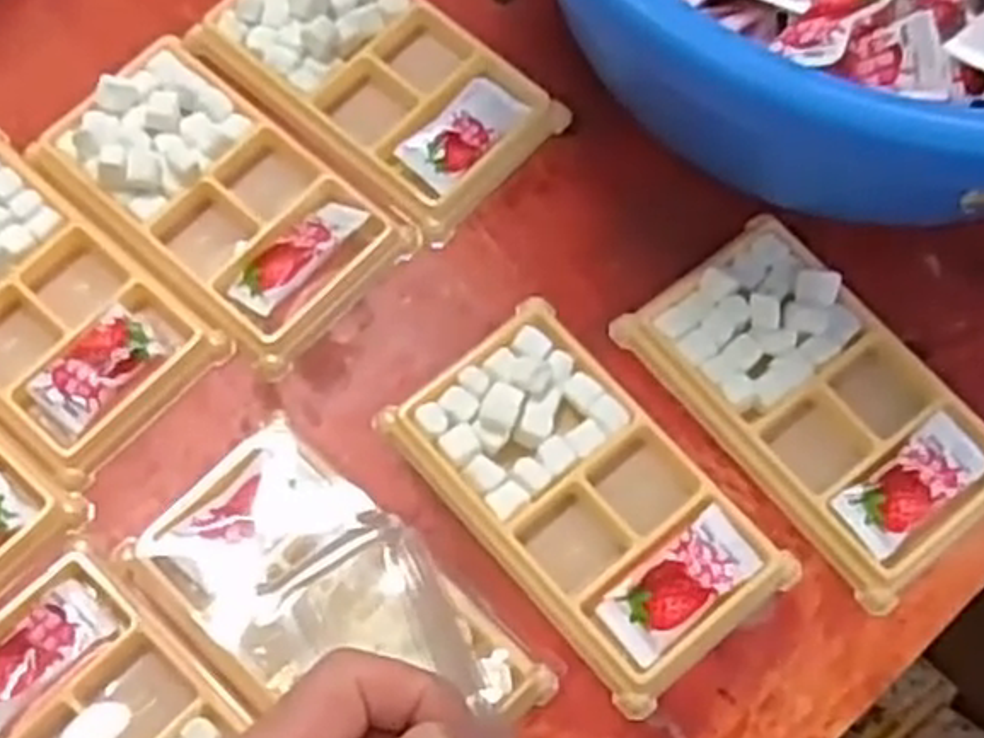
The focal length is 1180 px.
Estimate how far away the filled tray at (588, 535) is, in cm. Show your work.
Opposite edges: (469, 354), (718, 646)
Physical size ≈ 13.5 cm
Size in the image = √((718 - 469)² + (646 - 354)²) = 384 px
Depth = focal length × physical size / size in the image = 1180 × 13.5 / 384 = 41.5 cm
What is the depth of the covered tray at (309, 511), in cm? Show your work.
Opposite edges: (235, 446), (517, 717)
Physical size ≈ 13.2 cm
Size in the image = √((517 - 235)² + (717 - 446)²) = 391 px
Depth = focal length × physical size / size in the image = 1180 × 13.2 / 391 = 39.8 cm
